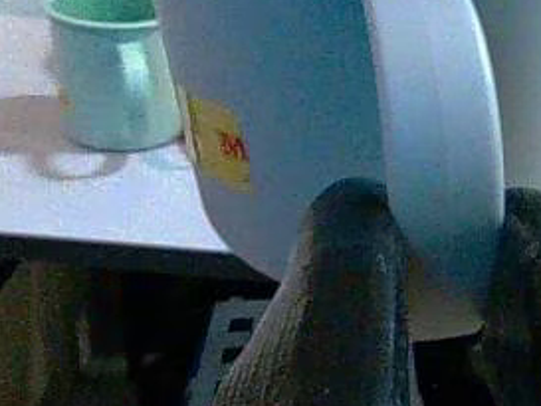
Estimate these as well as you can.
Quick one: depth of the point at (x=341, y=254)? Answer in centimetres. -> 7.8
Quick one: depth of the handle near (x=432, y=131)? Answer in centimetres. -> 8.2
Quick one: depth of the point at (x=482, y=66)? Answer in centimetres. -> 8.2
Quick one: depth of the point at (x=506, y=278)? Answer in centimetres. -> 8.1
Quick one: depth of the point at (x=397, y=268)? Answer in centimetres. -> 7.8
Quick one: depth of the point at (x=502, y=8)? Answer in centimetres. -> 10.1
